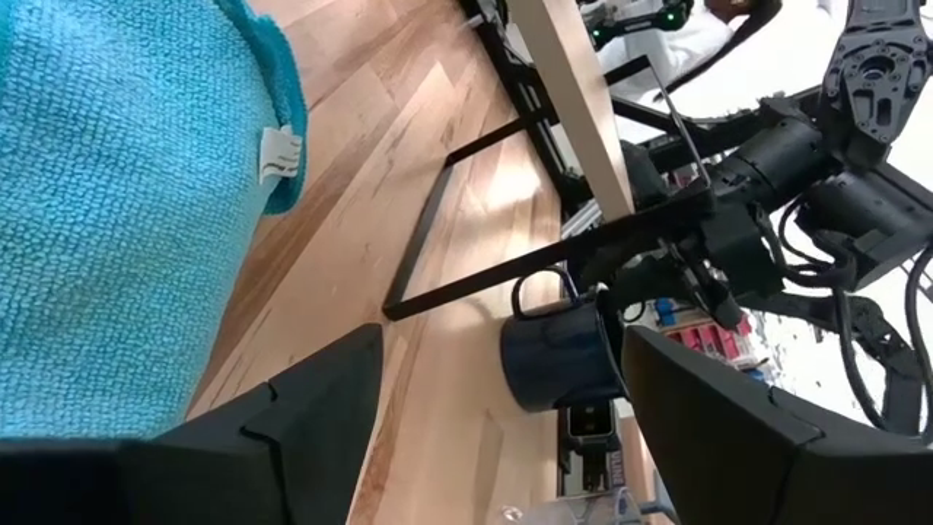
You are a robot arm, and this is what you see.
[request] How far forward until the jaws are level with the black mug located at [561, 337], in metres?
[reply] 0.248 metres
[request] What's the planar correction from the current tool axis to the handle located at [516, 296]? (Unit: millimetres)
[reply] 34 millimetres to the right, 127 millimetres down
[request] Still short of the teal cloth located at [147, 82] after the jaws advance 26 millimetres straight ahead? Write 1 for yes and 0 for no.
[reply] 1
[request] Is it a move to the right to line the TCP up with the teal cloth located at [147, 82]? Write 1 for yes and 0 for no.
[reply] 0
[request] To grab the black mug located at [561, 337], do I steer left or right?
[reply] Right
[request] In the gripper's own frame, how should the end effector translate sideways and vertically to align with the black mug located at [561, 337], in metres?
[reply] 0.065 metres to the right, 0.131 metres down
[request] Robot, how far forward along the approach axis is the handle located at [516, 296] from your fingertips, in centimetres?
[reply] 32.2 centimetres
